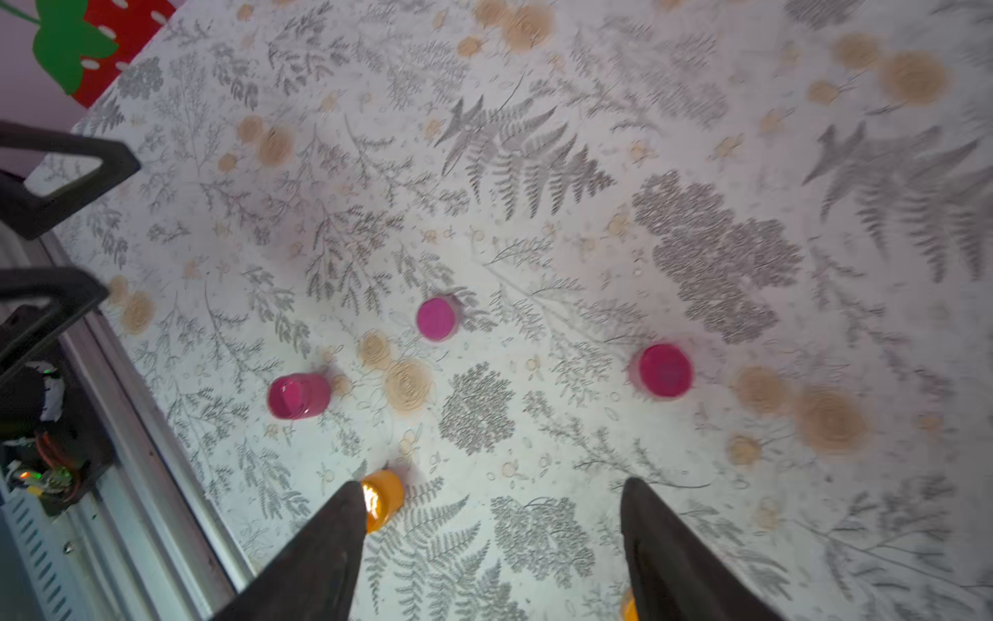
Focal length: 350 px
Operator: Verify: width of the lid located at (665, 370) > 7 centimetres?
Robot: nope
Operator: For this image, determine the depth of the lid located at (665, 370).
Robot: ~22.1 centimetres
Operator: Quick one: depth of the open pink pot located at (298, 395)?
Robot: ~25.7 centimetres
